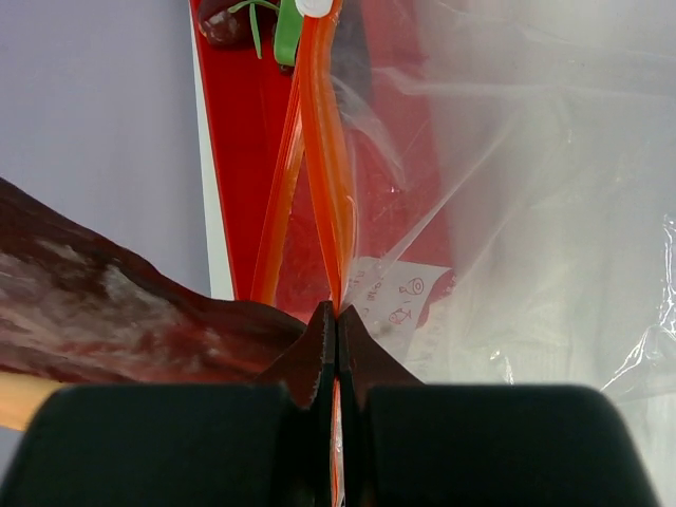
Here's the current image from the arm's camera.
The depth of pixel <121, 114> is 0.676 meters.
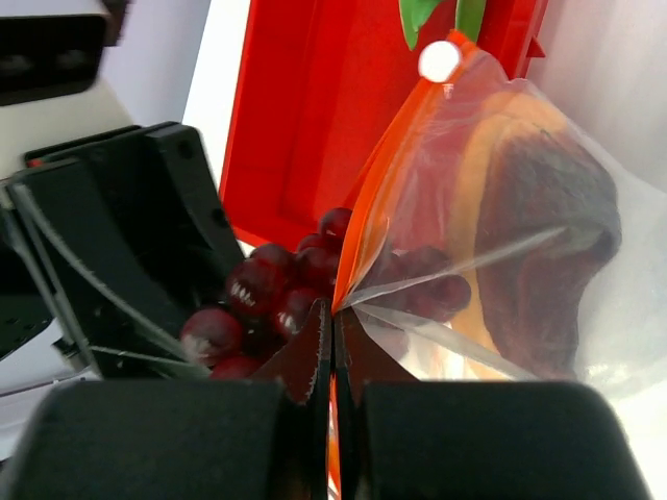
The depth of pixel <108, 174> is 0.163 meters.
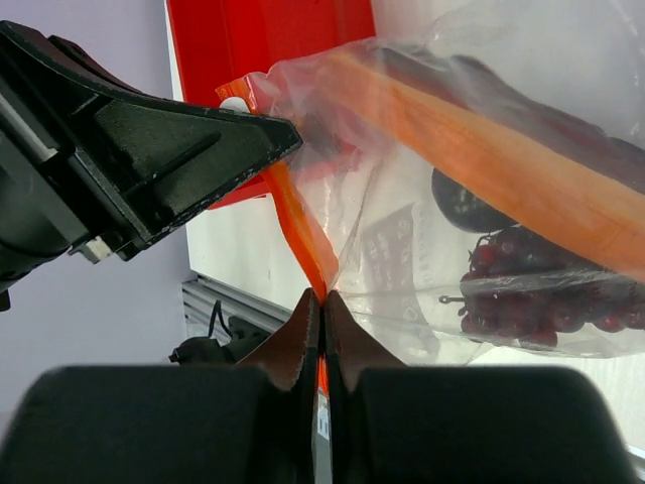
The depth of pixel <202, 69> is 0.517 meters.
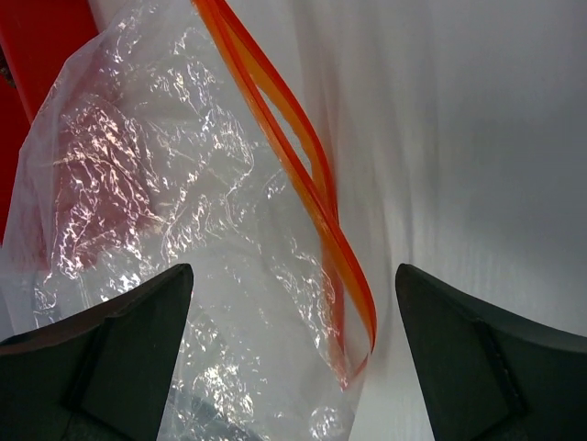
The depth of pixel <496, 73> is 0.140 meters.
